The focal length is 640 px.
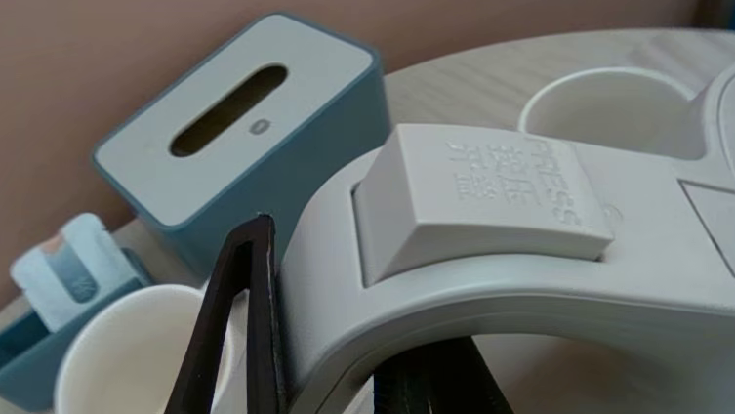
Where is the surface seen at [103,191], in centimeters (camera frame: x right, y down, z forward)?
(-20.2, -1.3, 46.7)

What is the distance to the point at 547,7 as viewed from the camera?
0.623 meters

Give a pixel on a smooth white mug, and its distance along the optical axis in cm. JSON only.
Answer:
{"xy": [129, 382], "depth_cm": 31.6}

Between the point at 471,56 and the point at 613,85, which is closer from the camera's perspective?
the point at 613,85

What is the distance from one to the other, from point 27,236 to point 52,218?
0.077 ft

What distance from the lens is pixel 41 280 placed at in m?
0.402

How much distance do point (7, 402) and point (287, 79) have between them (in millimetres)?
295

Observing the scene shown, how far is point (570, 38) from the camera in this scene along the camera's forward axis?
0.537 meters

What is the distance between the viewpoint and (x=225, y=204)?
0.367 metres

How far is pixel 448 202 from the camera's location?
0.084 meters

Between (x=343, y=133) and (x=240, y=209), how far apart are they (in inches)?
3.39

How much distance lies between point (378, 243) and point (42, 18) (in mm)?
368

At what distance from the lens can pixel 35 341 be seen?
404mm

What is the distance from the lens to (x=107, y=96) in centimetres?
42.7

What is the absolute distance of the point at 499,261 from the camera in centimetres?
8.6

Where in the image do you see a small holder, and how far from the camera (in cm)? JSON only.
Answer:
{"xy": [31, 351], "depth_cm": 35.8}

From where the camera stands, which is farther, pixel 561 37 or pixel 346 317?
pixel 561 37

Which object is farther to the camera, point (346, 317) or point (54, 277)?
point (54, 277)

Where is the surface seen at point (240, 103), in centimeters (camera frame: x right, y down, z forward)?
(-8.4, -6.8, 41.8)

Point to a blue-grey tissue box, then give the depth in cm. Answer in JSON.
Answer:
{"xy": [246, 128], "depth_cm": 39.3}
